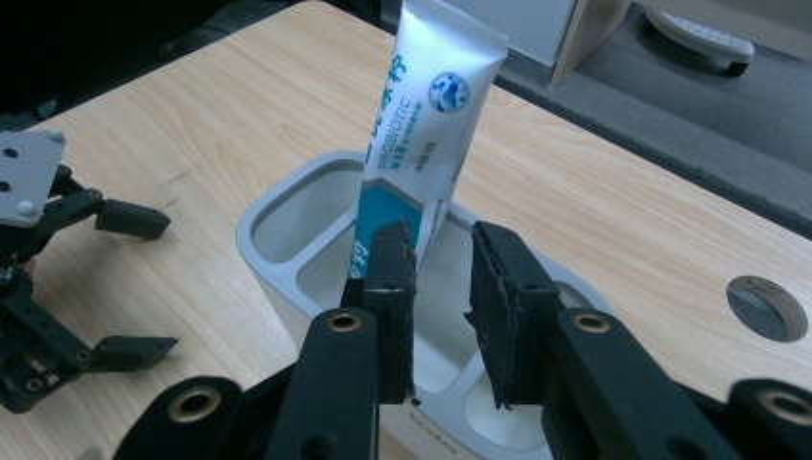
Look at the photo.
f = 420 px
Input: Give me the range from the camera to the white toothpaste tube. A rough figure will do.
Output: It's 13 cm away.
